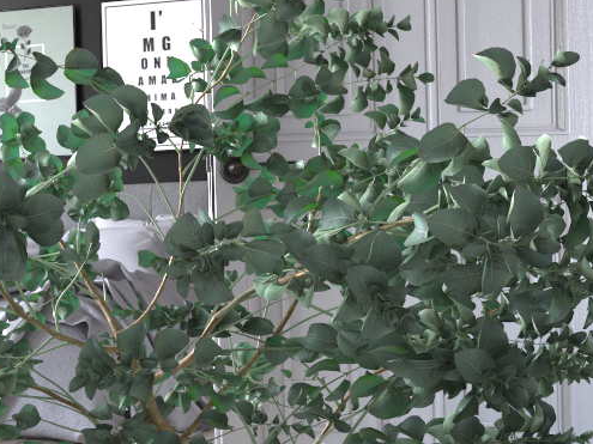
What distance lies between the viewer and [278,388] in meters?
1.19

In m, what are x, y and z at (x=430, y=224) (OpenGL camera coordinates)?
(0.09, 0.00, -0.69)

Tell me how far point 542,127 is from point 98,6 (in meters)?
5.09

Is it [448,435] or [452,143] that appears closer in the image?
[452,143]

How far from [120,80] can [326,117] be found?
6.11ft

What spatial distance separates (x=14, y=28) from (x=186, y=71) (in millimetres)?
6779

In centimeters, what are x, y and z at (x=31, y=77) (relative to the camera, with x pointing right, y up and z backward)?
(-26, 14, -104)

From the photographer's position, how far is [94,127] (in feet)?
2.48

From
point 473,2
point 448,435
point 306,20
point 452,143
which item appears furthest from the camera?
point 473,2

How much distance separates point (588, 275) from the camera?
28.8 inches

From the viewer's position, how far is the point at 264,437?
285cm

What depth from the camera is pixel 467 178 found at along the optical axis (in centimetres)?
76

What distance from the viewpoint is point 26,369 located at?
1235 mm

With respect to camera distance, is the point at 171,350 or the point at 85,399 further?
the point at 85,399

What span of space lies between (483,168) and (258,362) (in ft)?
1.65

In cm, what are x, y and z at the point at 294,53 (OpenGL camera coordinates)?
(0, 18, -117)

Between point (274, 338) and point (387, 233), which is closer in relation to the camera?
point (387, 233)

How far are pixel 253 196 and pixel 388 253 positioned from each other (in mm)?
403

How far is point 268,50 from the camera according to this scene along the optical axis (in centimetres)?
114

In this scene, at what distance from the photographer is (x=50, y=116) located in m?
7.48

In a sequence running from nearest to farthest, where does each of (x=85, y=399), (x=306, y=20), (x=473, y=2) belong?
(x=306, y=20) < (x=473, y=2) < (x=85, y=399)

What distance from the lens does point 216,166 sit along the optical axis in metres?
2.85

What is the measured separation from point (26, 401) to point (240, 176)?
205 centimetres
